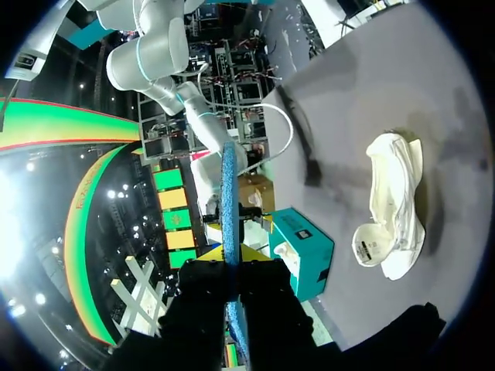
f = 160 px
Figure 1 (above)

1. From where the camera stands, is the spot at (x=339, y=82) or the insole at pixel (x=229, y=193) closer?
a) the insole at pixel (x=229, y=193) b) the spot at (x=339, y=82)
a
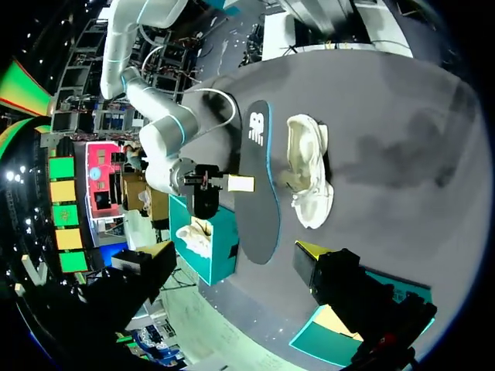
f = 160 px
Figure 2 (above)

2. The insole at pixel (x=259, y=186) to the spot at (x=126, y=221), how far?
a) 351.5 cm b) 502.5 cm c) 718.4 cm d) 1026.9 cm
c
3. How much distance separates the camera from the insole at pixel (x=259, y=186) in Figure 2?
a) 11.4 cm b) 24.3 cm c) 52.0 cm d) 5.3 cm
b
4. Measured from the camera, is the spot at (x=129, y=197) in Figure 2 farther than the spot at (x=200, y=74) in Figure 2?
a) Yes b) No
a
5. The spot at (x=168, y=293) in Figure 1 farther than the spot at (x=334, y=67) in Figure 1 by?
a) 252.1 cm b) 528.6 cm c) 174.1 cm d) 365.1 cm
b
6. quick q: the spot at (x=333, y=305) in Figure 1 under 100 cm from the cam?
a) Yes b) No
a
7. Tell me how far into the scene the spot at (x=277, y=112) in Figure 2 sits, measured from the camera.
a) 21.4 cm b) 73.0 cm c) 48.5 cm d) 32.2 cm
c
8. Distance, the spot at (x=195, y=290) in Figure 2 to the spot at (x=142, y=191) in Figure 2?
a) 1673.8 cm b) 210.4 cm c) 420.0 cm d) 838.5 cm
b
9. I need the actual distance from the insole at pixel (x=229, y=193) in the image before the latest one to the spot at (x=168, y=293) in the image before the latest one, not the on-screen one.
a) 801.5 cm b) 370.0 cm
a
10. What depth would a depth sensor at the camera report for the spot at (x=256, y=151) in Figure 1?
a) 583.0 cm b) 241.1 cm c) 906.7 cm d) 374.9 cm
d
